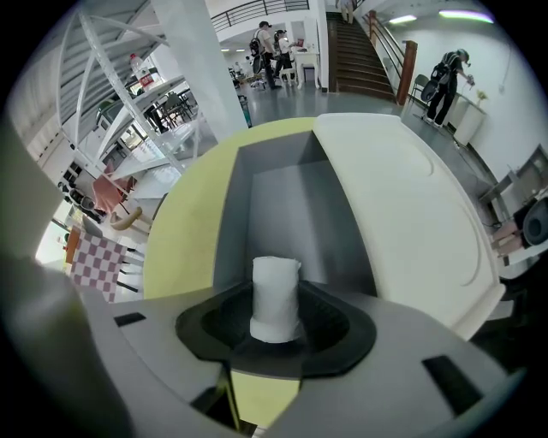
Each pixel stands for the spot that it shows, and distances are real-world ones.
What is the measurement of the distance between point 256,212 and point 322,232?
9.2 centimetres

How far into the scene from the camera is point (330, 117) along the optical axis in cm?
14.0

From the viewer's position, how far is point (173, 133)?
35.91 inches

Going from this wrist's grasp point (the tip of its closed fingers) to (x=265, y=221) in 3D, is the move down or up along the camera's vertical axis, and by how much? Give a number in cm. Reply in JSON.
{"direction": "up", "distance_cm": 4.9}

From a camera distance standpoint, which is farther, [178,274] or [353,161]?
[178,274]

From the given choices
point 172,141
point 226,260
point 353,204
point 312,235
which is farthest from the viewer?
point 172,141

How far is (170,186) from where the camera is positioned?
1.291m

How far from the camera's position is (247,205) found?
0.182 m

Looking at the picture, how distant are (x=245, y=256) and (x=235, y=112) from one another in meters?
1.220

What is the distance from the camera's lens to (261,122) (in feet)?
4.379

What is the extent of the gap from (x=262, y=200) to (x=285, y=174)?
5.6 centimetres

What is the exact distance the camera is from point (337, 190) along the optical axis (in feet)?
0.542

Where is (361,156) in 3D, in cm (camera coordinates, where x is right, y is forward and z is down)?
(8.3, 10.5, -6.0)

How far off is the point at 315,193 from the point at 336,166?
6.6cm

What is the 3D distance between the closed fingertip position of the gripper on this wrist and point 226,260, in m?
0.046

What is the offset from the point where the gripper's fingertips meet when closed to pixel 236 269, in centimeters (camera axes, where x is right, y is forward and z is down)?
(-3.6, 2.7, 0.4)

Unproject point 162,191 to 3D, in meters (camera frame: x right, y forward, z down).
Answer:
(-1.436, 1.303, -0.339)

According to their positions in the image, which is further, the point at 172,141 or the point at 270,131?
the point at 172,141

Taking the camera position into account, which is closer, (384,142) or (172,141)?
(384,142)

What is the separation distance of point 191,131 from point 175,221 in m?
1.034

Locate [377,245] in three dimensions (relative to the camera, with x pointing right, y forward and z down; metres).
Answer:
(0.065, 0.070, 0.018)

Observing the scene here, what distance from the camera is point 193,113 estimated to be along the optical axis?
8.945 ft

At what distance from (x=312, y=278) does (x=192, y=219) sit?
21.3 cm

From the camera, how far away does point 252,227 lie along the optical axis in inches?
6.78

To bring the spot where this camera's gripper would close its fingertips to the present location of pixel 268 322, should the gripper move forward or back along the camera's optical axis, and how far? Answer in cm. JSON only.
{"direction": "back", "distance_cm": 2.3}

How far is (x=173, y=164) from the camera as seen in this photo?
2.327 feet

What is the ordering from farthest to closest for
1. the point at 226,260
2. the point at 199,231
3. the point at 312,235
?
the point at 199,231, the point at 312,235, the point at 226,260
